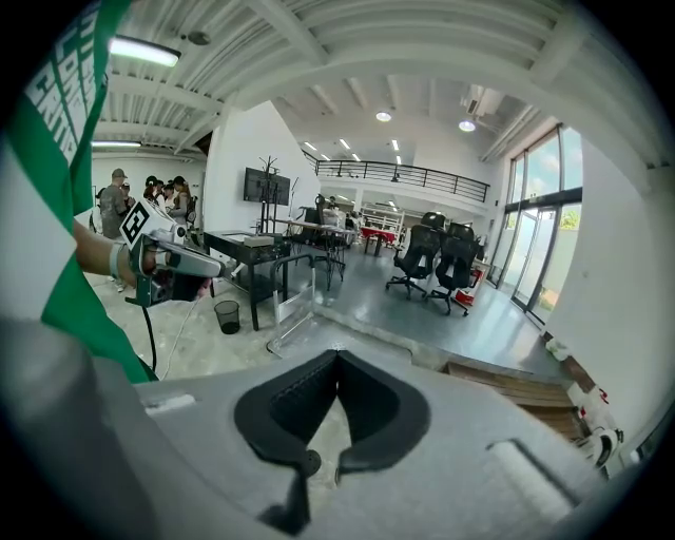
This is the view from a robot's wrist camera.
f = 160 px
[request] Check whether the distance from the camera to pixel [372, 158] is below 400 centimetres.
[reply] Nope.
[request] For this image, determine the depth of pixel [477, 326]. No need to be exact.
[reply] 161 centimetres.
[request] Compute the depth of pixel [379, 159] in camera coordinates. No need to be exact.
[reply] 626 centimetres.
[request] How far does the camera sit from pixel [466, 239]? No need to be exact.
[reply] 147 centimetres.
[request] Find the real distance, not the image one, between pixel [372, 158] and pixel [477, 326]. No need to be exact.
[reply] 765 centimetres.
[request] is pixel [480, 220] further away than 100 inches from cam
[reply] Yep.
